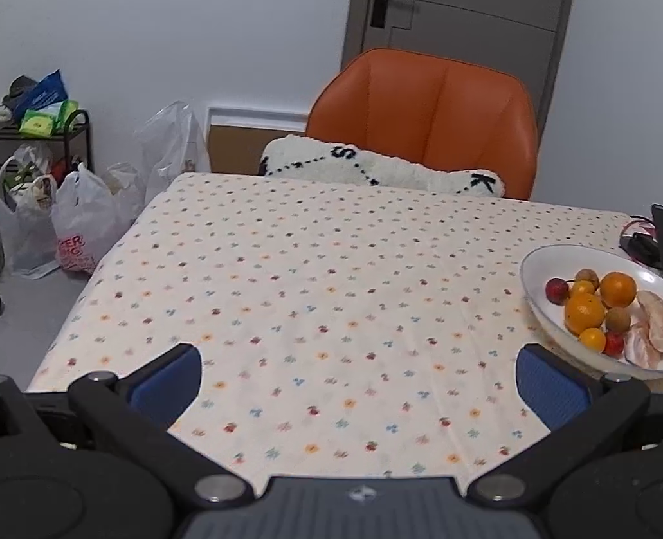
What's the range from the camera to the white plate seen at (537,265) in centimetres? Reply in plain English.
The z-distance from the camera to the white plate seen at (537,265) is 44.8 centimeters.
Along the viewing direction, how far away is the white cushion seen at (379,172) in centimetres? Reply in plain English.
Along the camera's viewing axis, the white cushion seen at (379,172) is 89.4 centimeters out.
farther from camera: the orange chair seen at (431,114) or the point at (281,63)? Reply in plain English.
Given the orange chair seen at (431,114) and the point at (281,63), the farther one from the lens is the point at (281,63).
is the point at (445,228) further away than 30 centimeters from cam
yes
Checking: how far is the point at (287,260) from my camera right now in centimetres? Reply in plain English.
The point at (287,260) sits 46.7 centimeters from the camera.
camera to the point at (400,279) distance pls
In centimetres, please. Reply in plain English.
From the look of it, the point at (400,279) is 46.0 centimeters from the camera.
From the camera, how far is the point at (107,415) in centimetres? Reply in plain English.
The picture puts the point at (107,415) at a depth of 8.0 centimeters.
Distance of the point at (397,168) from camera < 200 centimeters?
yes
